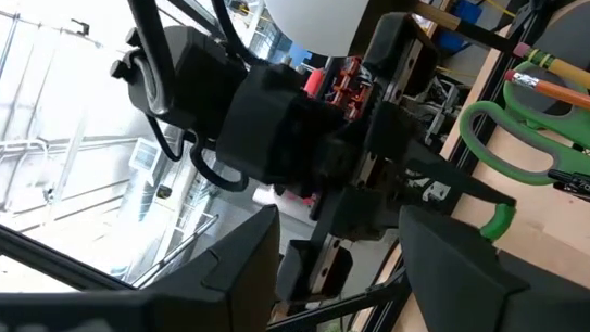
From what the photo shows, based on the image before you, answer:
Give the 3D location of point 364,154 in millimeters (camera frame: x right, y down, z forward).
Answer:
(41, -7, 204)

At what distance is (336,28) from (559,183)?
0.277 meters

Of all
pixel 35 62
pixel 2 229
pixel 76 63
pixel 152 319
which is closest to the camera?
pixel 152 319

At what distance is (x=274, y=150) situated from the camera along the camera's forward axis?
182mm

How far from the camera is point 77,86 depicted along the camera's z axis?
2953 millimetres

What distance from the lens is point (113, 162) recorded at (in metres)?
3.847

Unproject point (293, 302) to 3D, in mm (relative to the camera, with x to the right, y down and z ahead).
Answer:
(-1, 84, 218)

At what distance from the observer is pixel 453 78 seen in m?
2.071

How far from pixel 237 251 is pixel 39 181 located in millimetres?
3666

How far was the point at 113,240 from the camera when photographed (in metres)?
4.213

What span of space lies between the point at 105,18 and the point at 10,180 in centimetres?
148.8

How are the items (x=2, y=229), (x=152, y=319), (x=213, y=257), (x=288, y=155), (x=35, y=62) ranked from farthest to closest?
(x=35, y=62)
(x=2, y=229)
(x=288, y=155)
(x=213, y=257)
(x=152, y=319)

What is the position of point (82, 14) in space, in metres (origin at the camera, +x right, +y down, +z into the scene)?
(-1.629, -1.160, 2.695)

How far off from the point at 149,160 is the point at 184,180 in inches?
29.54

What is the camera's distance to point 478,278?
6.5 centimetres

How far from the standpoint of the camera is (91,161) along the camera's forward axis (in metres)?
3.535

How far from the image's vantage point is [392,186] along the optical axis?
216 mm

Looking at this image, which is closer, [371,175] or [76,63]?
[371,175]

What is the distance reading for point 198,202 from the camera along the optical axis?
4.997m

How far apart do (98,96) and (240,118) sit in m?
3.533

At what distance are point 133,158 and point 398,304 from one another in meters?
4.062

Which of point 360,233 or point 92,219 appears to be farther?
point 92,219

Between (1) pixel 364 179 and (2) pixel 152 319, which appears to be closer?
(2) pixel 152 319
